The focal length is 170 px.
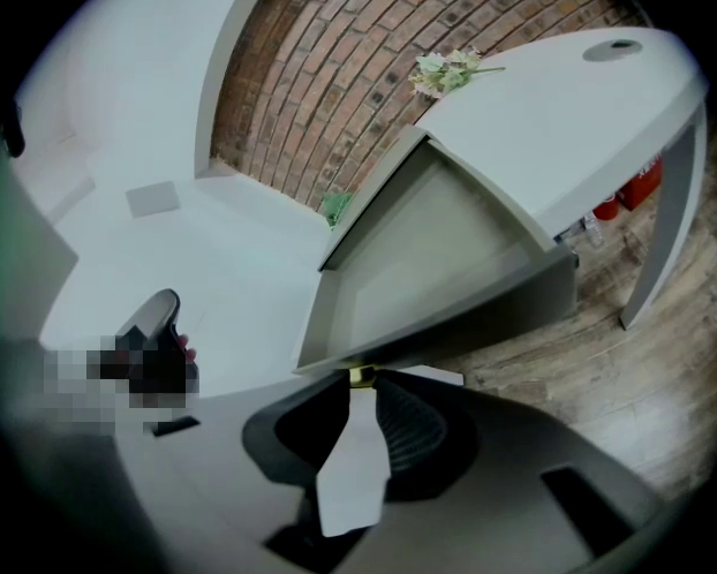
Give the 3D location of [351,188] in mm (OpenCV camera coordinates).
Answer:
(-31, -392, 634)

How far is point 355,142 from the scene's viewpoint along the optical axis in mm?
494

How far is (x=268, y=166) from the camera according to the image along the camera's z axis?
1.923 feet

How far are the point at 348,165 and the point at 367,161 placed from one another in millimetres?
70

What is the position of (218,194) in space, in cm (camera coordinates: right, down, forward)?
(-55.5, -36.3, 52.9)

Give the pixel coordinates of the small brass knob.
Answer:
(360, 378)

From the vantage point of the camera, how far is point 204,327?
453mm

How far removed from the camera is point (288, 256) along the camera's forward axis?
26.63 inches

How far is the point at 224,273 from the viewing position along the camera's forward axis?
56.0cm

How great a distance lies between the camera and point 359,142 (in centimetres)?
49.2

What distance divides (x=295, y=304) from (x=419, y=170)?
2.079ft

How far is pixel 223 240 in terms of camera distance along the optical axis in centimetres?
60.4

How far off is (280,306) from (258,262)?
208mm

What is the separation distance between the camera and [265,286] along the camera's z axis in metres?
0.63

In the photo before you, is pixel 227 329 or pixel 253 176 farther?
pixel 253 176

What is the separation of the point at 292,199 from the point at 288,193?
0.113ft

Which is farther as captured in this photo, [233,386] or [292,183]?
[292,183]

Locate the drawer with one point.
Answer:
[438, 244]

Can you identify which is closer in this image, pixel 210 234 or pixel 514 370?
pixel 514 370
